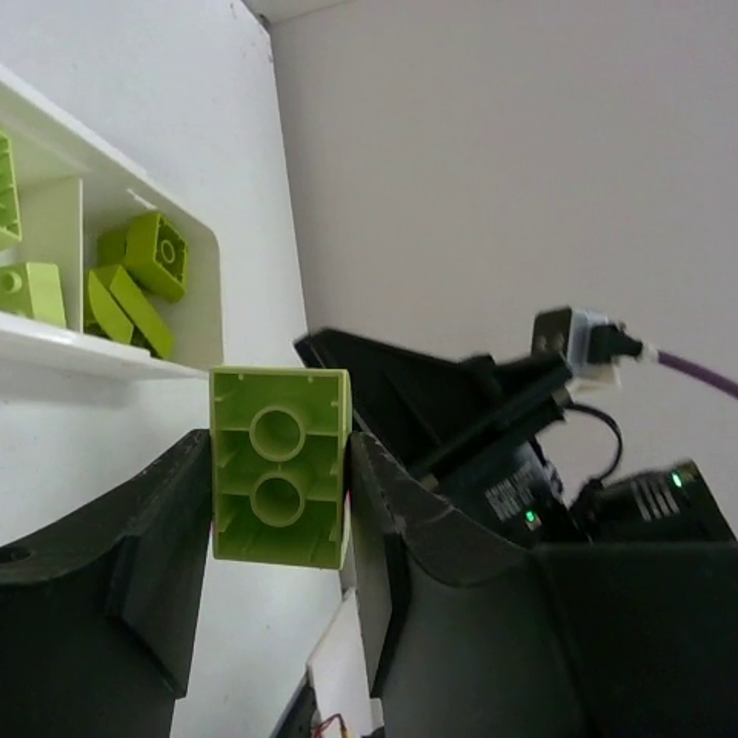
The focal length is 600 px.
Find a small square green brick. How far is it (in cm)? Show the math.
Location: (282, 422)
Edges: (278, 562), (281, 370)
Size in the image = √((281 - 278)² + (562 - 370)²) = 192 px
Actual size ≈ 4.4 cm
Depth = focal length · actual size / size in the image = 600 · 4.4 / 192 = 13.8 cm
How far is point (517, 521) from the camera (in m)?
0.303
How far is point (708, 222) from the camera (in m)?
0.620
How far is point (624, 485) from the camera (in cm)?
29.4
